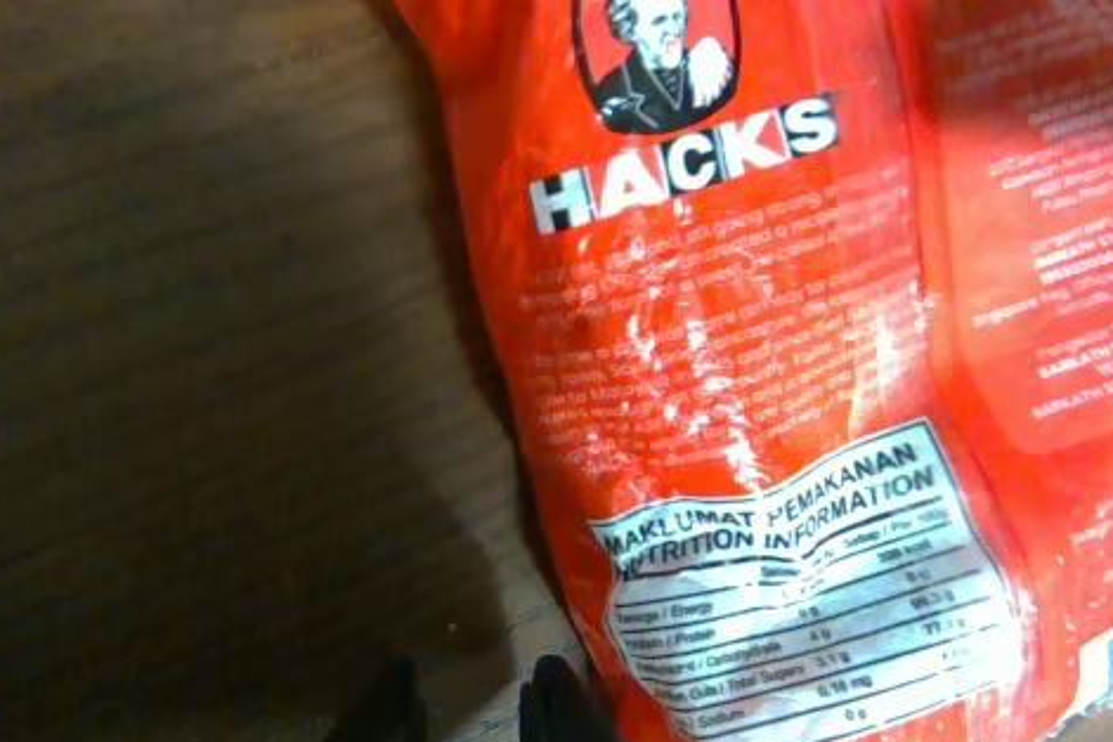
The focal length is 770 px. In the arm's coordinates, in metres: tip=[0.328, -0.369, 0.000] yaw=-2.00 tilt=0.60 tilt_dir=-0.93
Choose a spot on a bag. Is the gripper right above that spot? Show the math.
Bag: at (847, 284)
Going straight down, the gripper lands at: (442, 682)
Gap right in the picture ≈ 0.036 m
Gap up in the picture ≈ 0.049 m
Picture right, in the arm's axes = (cos(yaw), sin(yaw)) = (cos(-2.00), sin(-2.00)) = (-0.416, -0.909)
Picture up, in the arm's axes = (-sin(yaw), cos(yaw)) = (0.909, -0.416)
Move = gap right * picture right + gap up * picture up = 0.036 * (-0.416, -0.909) + 0.049 * (0.909, -0.416) = (0.030, -0.053) m
Target = tip + move = (0.328, -0.369) + (0.030, -0.053) = (0.358, -0.422) m
Length of the move = sqrt(0.030^2 + (-0.053)^2) = 0.061 m
Lined up (within 0.02 m)? 0.061 >= 0.02, so no
